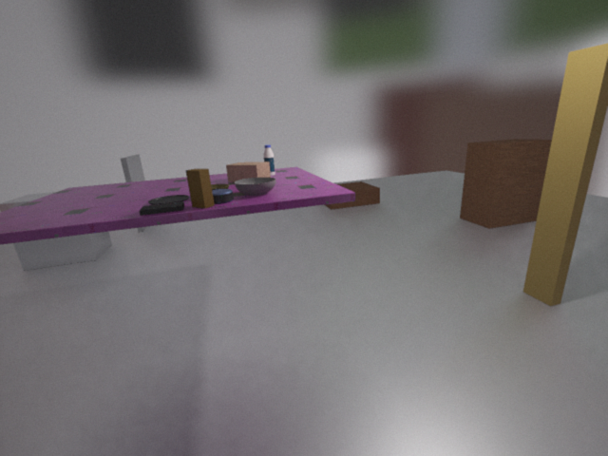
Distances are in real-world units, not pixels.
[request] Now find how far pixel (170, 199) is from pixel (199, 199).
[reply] 209 mm
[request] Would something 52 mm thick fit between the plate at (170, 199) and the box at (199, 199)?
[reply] yes
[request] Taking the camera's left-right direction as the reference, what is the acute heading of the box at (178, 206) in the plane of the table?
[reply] 17 deg
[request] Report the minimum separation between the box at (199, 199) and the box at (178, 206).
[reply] 24 mm
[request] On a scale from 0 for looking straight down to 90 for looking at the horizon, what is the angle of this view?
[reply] 72 deg
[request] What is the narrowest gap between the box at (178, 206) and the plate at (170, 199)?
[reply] 30 mm
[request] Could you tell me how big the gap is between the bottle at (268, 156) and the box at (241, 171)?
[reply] 94 mm
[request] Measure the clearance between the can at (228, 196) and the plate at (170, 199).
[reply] 84 mm
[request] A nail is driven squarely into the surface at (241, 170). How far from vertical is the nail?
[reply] 89 deg
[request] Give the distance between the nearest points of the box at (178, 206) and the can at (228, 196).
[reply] 71 mm
